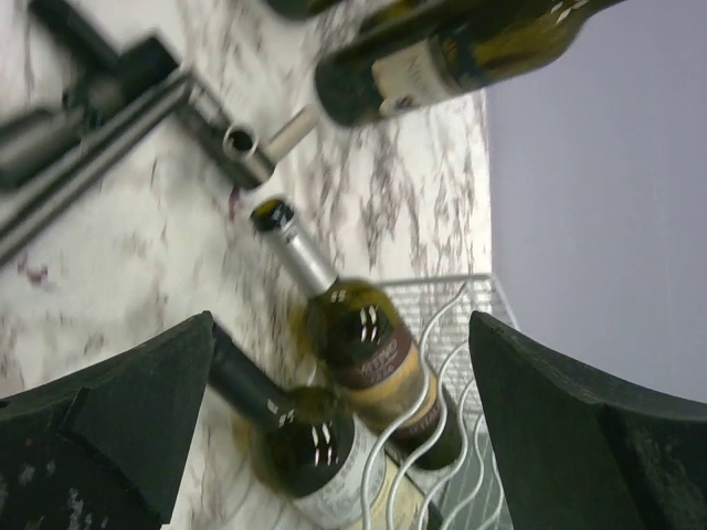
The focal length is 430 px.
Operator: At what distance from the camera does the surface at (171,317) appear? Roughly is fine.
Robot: about 27 centimetres
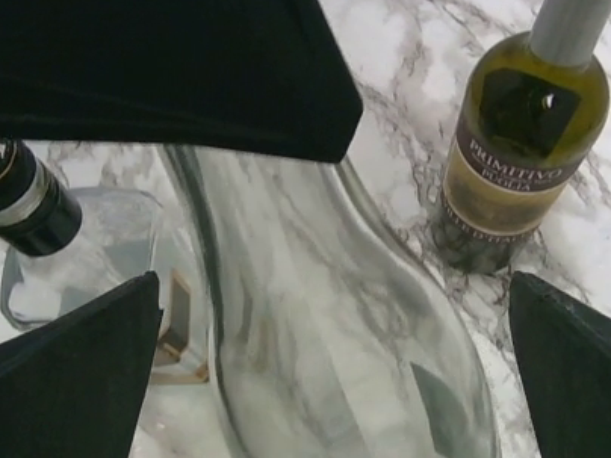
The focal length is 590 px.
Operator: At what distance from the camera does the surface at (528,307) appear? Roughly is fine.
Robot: about 13 centimetres
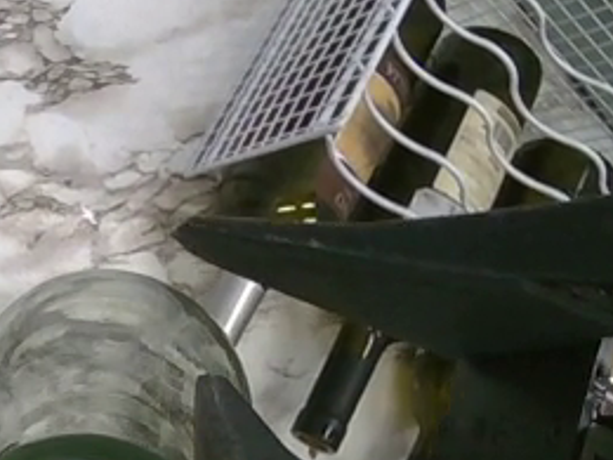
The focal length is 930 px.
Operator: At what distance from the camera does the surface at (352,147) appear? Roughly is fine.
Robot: about 53 centimetres
